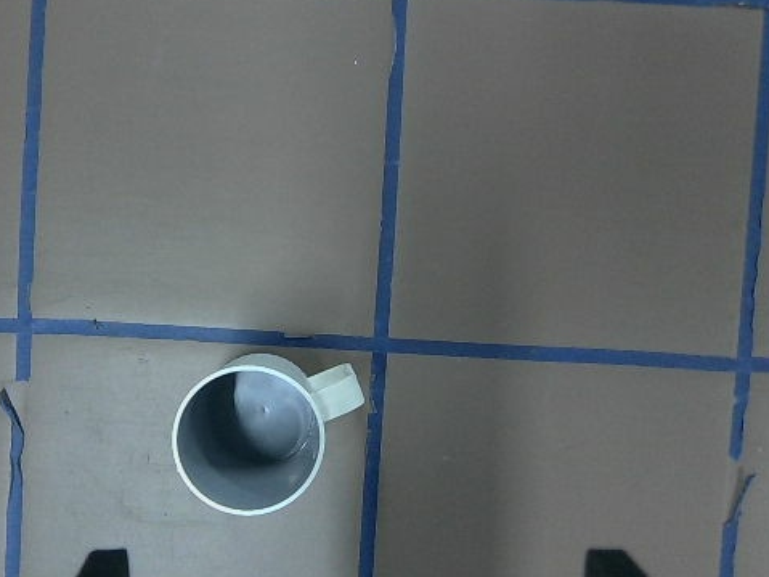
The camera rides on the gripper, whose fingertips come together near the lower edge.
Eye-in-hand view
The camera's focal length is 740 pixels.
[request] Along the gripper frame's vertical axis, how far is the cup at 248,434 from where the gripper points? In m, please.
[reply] Move the gripper 0.070 m down.
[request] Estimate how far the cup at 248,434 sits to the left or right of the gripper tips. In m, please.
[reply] Approximately 0.043 m to the left.
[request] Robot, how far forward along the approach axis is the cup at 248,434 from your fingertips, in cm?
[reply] 33.7 cm from the fingertips.
